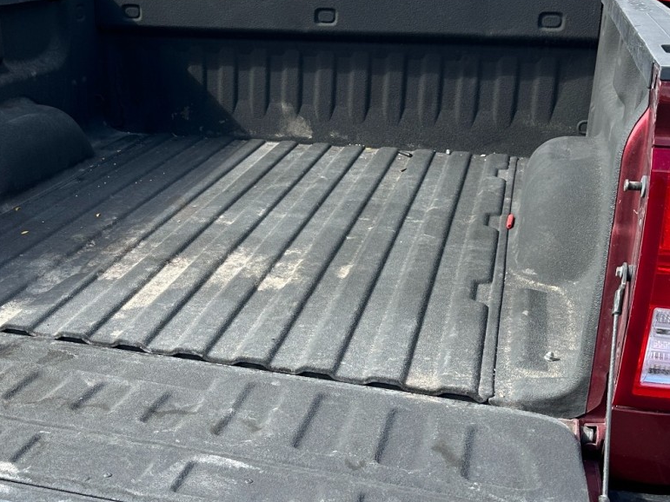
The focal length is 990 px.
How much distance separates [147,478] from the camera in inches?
71.7

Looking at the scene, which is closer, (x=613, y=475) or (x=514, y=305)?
(x=613, y=475)

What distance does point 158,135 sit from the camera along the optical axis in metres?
4.47

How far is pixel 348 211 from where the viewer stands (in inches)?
140

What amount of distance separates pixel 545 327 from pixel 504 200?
45.9 inches

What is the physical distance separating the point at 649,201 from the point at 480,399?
22.7 inches

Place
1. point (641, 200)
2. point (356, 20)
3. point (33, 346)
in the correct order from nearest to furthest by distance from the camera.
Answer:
1. point (641, 200)
2. point (33, 346)
3. point (356, 20)

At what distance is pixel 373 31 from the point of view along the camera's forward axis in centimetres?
412

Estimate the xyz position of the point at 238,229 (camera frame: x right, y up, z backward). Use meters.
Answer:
(-0.33, 0.07, -3.35)

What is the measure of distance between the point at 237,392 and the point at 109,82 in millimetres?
2634

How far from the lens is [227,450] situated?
6.38 feet

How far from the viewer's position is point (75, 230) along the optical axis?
3.29 m

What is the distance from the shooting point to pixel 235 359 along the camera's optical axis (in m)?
2.43

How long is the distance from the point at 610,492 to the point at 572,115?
2238 millimetres

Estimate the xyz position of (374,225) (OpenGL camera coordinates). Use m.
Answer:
(0.13, 0.09, -3.41)

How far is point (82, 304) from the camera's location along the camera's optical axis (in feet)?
8.83

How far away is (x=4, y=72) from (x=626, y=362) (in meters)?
2.60

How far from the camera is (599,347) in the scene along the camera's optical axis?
7.28ft

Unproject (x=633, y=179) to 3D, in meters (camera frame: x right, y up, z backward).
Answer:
(0.60, 0.15, -2.13)

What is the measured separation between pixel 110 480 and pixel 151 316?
867 mm

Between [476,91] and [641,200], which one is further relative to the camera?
[476,91]

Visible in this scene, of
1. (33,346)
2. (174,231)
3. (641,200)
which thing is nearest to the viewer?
(641,200)

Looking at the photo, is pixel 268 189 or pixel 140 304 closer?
pixel 140 304
